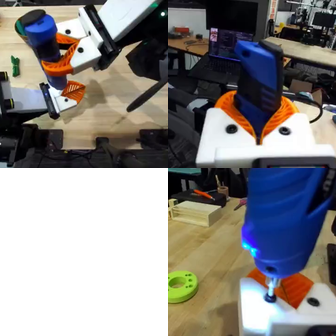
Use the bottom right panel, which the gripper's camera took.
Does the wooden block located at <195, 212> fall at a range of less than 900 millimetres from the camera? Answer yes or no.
yes
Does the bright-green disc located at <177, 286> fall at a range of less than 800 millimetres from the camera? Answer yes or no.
yes
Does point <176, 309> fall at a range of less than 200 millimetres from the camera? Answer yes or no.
no
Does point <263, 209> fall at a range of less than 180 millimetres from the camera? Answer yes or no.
yes
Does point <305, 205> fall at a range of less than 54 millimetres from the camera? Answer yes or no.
no
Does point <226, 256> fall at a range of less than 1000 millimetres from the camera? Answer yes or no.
yes
